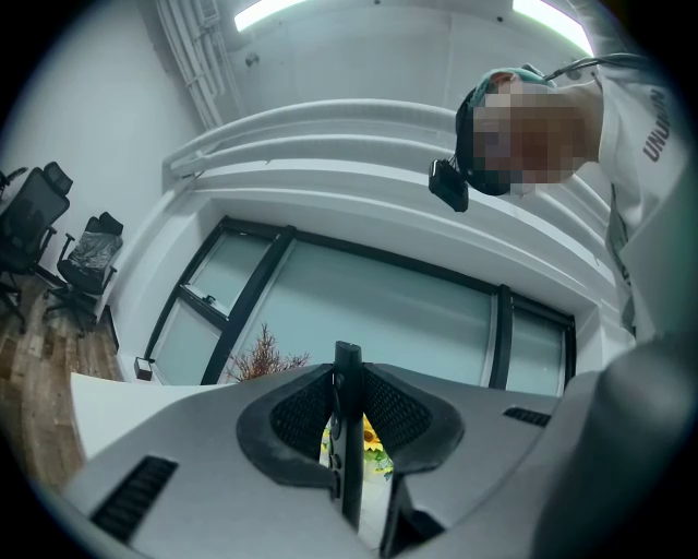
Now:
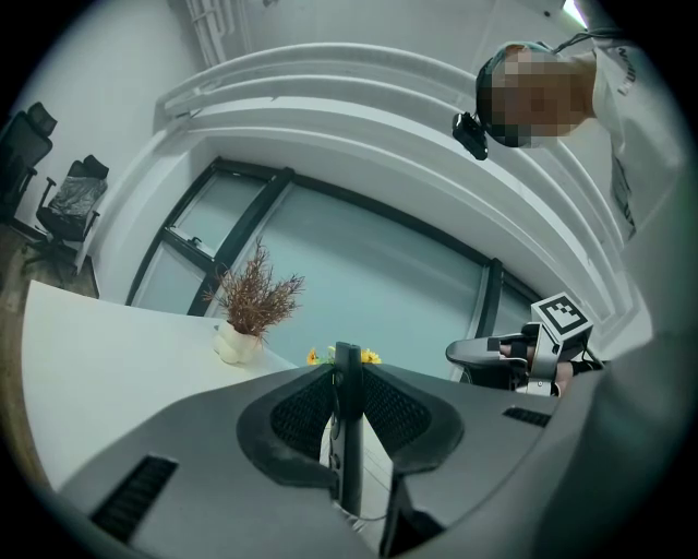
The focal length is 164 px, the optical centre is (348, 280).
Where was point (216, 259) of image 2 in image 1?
[230, 318]
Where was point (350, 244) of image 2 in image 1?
[356, 294]
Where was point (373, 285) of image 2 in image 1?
[382, 333]
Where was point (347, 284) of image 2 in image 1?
[356, 335]
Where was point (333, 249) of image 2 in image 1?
[340, 301]
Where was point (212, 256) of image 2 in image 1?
[226, 314]
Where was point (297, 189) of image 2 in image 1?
[300, 245]
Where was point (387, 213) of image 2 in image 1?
[388, 259]
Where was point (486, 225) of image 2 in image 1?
[487, 256]
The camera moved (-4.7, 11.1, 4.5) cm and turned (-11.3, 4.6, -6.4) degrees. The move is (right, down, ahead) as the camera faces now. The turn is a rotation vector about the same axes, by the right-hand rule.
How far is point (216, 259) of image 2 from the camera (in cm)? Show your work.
In image 1: (230, 318)
Lens distortion: too large to triangulate
Depth ≈ 89.3 cm
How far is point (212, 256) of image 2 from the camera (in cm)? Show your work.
In image 1: (226, 314)
Lens distortion: too large to triangulate
Depth ≈ 94.6 cm
